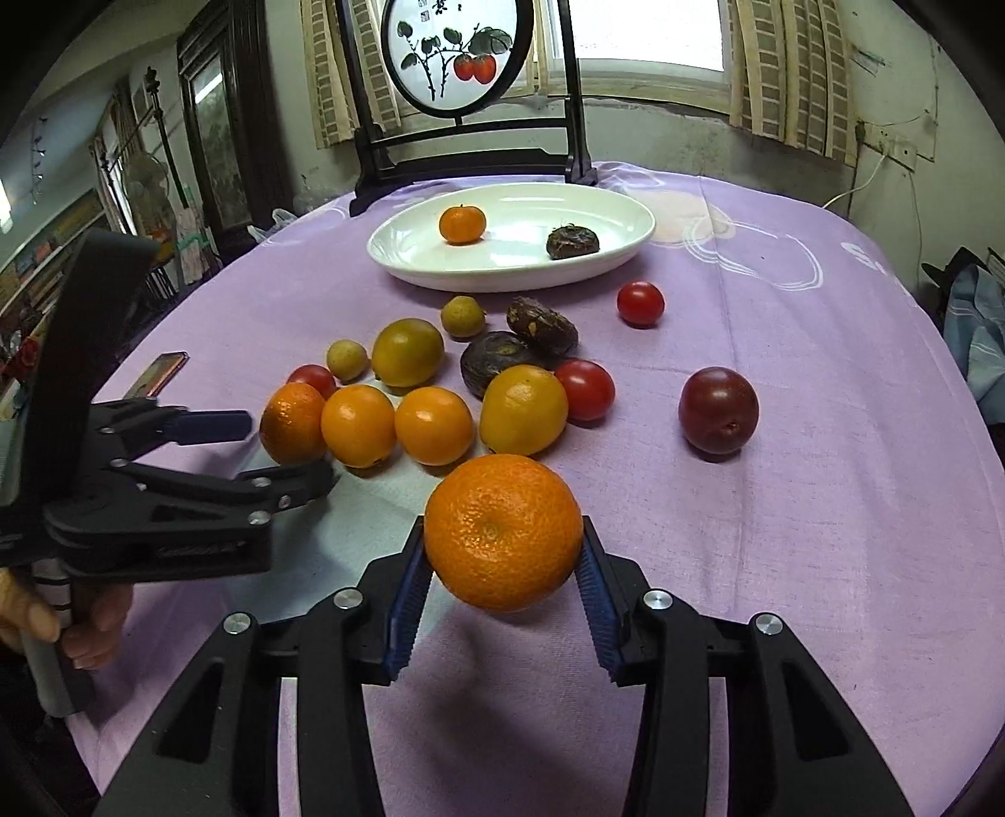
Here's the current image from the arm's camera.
Operator: When passing the red fruit located at (717, 410) over to the orange located at (504, 523), does the object travel leftward in the photo?
Robot: yes
Operator: If y increases upward from the bottom of the image, is the y of the dark brown fruit located at (539, 324) minus the y of the orange located at (504, 523) positive or negative?
Robot: positive
Operator: Which way, left or right, would the dark brown fruit located at (539, 324) travel in the picture if someone kicked it straight at the red fruit located at (717, 410)?
Robot: right
